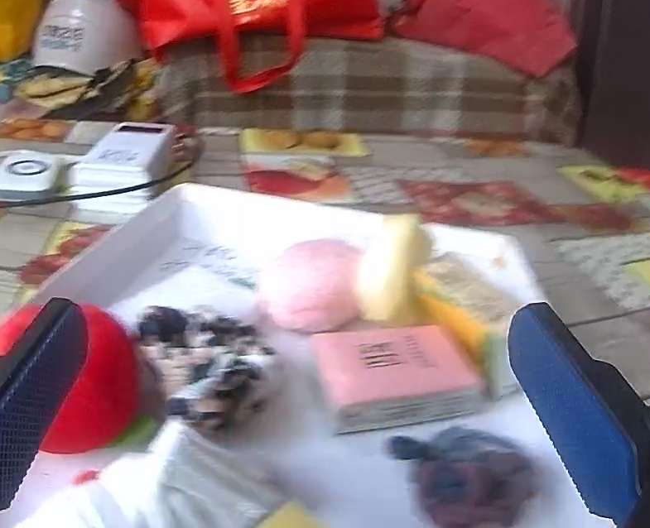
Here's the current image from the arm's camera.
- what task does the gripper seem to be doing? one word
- Picking
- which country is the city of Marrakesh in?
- Marrakesh is in Morocco.
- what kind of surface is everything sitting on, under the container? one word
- Tablecloth
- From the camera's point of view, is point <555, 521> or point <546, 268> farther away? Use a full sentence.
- Of the two, point <546, 268> and point <555, 521>, the farther is point <546, 268>.
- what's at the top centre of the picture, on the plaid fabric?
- It's a shiny red bag with a handle hanging down.
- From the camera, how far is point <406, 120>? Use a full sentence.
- Relative to the camera, point <406, 120> sits at a depth of 79.6 cm.
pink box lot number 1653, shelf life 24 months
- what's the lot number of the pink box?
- Lot number 1653
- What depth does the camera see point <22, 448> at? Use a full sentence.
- The camera sees point <22, 448> at a depth of 7.8 cm.
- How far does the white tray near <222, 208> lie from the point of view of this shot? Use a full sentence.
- From the lens, the white tray near <222, 208> is about 34.7 cm away.
